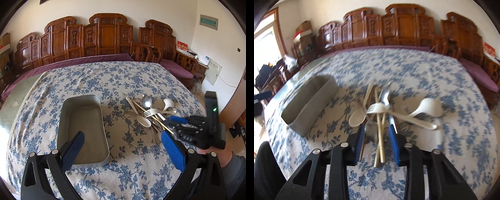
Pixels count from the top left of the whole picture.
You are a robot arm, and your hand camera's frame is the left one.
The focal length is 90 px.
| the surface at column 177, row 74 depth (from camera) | 917 mm |
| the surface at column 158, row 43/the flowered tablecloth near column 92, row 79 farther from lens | The surface at column 158, row 43 |
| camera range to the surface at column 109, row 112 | 316 mm |
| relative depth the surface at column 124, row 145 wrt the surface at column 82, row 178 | 80 mm |
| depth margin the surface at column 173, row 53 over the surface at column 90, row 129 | 1036 mm |
